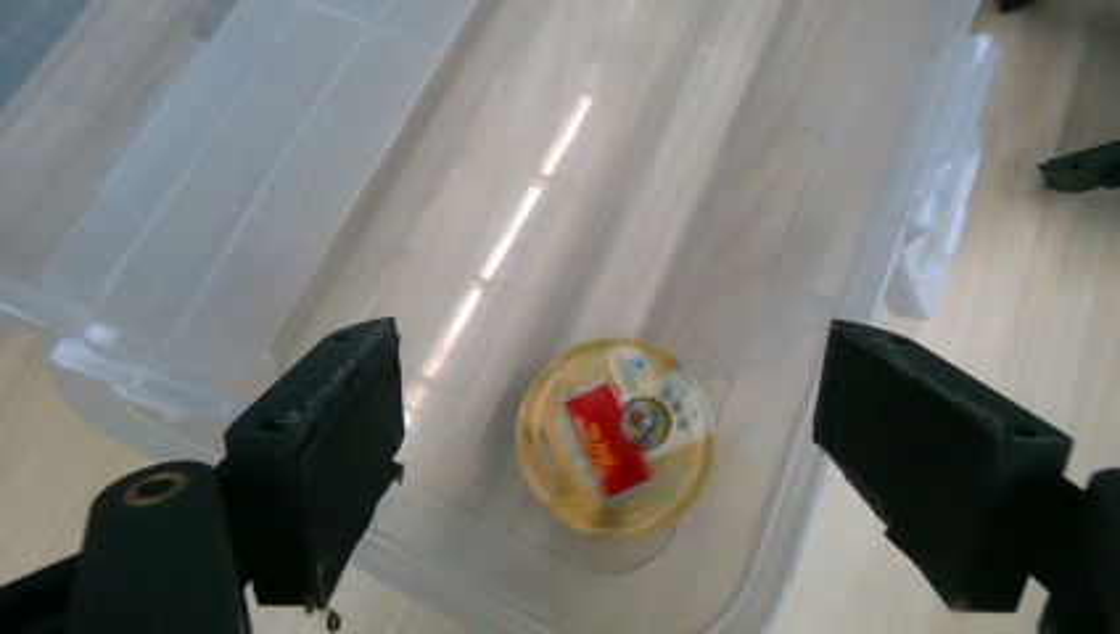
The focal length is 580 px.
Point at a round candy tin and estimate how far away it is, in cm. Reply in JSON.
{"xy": [616, 423], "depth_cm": 20.5}
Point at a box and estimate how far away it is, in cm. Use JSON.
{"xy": [537, 178], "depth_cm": 26.3}
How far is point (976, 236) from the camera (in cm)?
25.0
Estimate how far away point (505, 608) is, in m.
0.215
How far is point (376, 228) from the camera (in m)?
0.258
